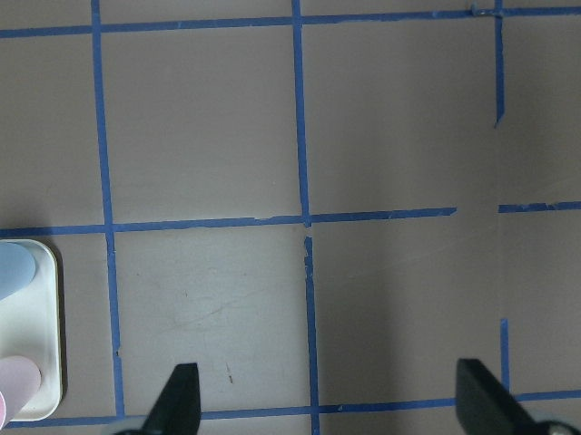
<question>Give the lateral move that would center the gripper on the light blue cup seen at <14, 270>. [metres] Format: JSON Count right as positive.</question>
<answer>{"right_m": -0.320}</answer>
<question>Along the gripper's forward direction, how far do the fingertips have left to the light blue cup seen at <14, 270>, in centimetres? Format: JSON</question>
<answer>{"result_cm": 29.5}</answer>
